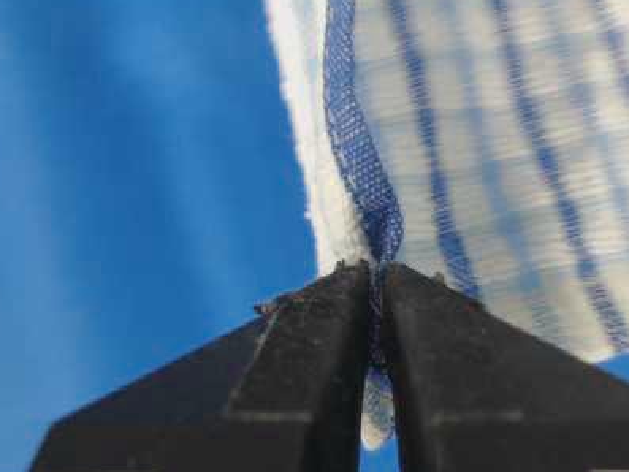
Input: Find out if the spot at pixel (507, 163) is farther than 350 millimetres from the camera
Output: no
Input: Report the depth value at the spot at pixel (160, 333). [millimetres] Just the number.
Output: 278
Input: How far does the camera sit from the spot at pixel (122, 303)? [millimetres] Just the number.
Output: 280
Input: How far is the spot at pixel (160, 333) located from the spot at pixel (602, 209)? [millimetres] Just the number.
Output: 119
Input: What depth would a depth sensor at the camera report for the spot at pixel (602, 209)? [millimetres] Just the number.
Output: 258
Input: Please verify whether the lens is less than 120 millimetres from the spot at pixel (0, 78).
Output: no
Input: What's the depth of the spot at pixel (91, 76) in this frame? [millimetres] Just the number.
Output: 287
